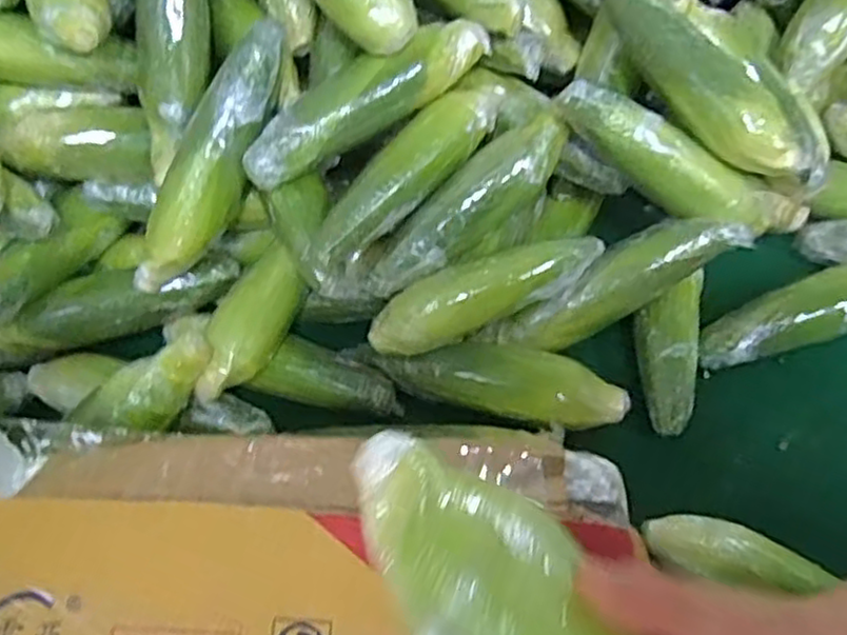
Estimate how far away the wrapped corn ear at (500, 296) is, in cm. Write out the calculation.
Endpoints: (370, 344), (597, 239)
Actual size ≈ 22.6 cm
Size in pixels = √((597 - 370)² + (344 - 239)²) = 250 px
Focal length ≈ 730 px
Distance = focal length × actual size / size in pixels = 730 × 22.6 / 250 = 66.0 cm
